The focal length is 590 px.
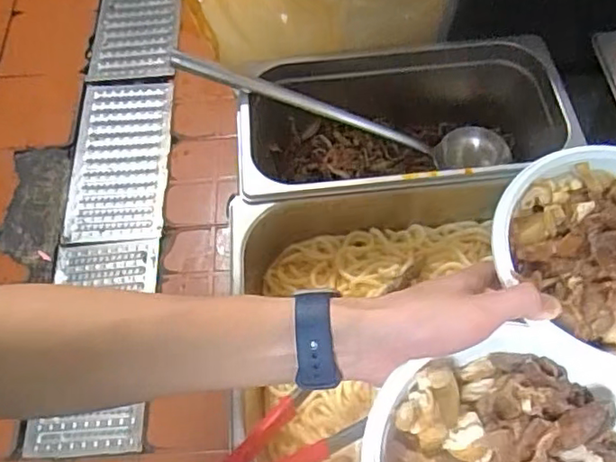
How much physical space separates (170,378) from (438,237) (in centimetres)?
31.0

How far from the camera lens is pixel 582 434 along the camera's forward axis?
330 mm

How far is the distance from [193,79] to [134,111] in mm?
228

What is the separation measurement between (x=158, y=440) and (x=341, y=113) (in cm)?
112.1

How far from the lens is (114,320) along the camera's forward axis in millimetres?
353

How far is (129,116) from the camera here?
6.699 feet

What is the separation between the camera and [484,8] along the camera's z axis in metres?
0.69

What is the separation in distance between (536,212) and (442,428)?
0.554 ft

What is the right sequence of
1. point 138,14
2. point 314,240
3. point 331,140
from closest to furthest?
point 314,240, point 331,140, point 138,14

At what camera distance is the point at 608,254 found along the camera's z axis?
39.5 centimetres

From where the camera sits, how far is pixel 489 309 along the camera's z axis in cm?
34.6

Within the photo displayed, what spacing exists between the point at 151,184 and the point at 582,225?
1.65 m

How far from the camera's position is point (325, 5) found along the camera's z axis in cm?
60.0

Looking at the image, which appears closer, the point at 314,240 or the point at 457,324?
the point at 457,324

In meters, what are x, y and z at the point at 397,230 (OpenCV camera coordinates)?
(0.088, -0.001, 0.578)

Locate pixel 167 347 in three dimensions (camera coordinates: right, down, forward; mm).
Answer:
(-81, 68, 348)

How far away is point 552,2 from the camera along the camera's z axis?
2.228 ft

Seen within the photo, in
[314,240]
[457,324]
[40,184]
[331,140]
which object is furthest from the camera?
[40,184]

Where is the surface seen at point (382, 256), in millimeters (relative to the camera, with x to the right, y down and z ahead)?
(71, 24, 561)

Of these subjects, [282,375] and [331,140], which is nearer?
[282,375]

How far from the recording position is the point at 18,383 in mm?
347

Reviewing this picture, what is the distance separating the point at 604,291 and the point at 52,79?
7.141ft
